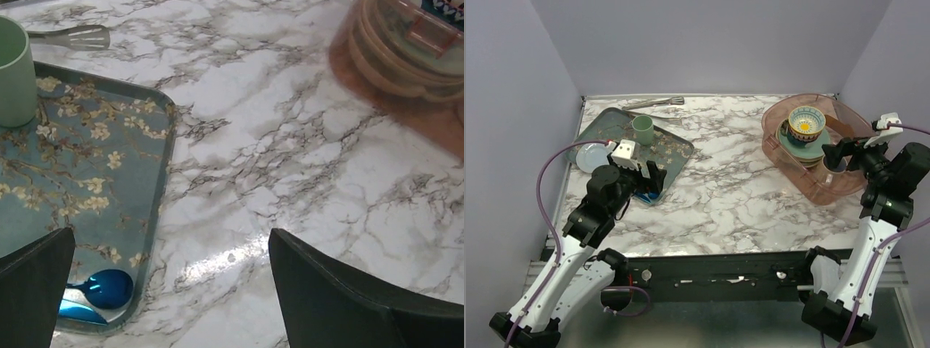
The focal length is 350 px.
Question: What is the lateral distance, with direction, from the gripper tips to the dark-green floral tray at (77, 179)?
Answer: 11.9 cm left

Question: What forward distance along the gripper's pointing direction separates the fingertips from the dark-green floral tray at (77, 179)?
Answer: Around 19.0 cm

